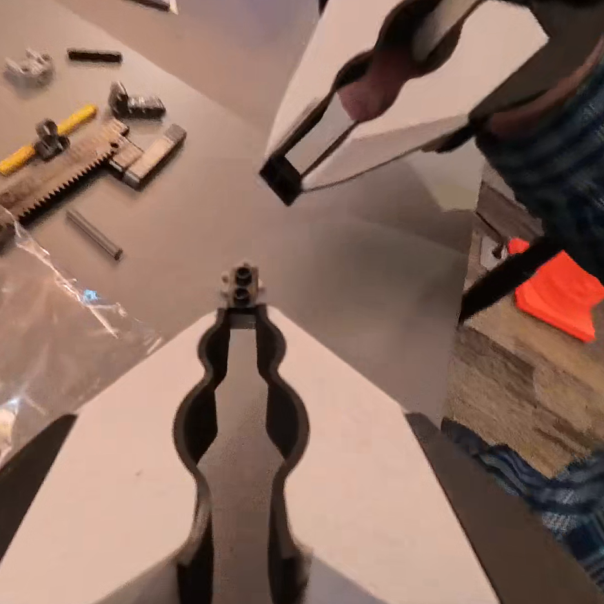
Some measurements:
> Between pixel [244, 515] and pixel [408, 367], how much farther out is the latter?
From the viewpoint, pixel [408, 367] is farther than pixel [244, 515] by approximately 9.2 cm.
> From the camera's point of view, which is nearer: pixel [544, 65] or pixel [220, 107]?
Of the two, pixel [544, 65] and pixel [220, 107], the one nearest the camera is pixel [544, 65].
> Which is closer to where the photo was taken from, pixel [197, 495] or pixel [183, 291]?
Between pixel [183, 291] and pixel [197, 495], the nearer to the camera turns out to be pixel [197, 495].
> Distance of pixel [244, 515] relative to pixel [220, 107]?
The 3D distance between pixel [220, 107] and pixel [244, 515] comes to 24.7 cm.
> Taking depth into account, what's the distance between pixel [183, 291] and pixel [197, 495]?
The estimated distance from pixel [197, 495] to pixel [183, 291] is 17.7 cm.
